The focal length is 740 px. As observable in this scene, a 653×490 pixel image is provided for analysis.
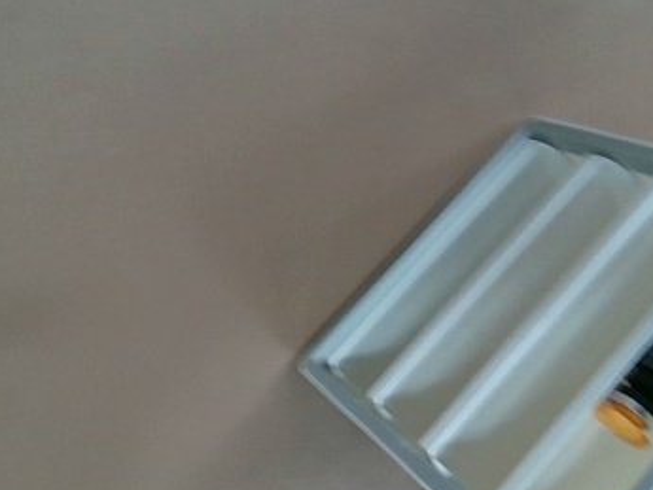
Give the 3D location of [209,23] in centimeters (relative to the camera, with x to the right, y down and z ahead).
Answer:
(-7.2, -13.6, 46.6)

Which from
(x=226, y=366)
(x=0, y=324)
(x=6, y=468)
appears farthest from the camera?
(x=226, y=366)

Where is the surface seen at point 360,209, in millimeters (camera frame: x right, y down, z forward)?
(26, -27, 569)

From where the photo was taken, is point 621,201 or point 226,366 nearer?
point 621,201

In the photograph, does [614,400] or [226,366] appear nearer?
[614,400]

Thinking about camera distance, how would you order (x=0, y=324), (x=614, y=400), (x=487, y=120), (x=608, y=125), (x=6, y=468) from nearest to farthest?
1. (x=614, y=400)
2. (x=0, y=324)
3. (x=6, y=468)
4. (x=487, y=120)
5. (x=608, y=125)

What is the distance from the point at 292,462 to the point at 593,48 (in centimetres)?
43.5

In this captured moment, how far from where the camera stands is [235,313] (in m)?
0.545

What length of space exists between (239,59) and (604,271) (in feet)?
0.910

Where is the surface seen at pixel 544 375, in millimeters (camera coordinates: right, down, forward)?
(139, 84, 463)

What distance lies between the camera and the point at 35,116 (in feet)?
1.421

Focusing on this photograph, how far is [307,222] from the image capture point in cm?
54.9

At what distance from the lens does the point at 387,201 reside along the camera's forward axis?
578 millimetres

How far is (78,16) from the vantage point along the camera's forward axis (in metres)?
0.428

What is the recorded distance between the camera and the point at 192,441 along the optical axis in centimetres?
56.4

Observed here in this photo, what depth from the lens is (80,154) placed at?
1.486 feet

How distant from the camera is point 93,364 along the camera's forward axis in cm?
50.2

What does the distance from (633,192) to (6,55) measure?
0.413 metres

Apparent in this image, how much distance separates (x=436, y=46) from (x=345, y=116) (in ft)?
0.288

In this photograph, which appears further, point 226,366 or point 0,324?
point 226,366

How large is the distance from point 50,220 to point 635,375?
36.5cm

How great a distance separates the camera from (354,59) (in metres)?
0.523

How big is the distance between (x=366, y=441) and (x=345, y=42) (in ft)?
1.146
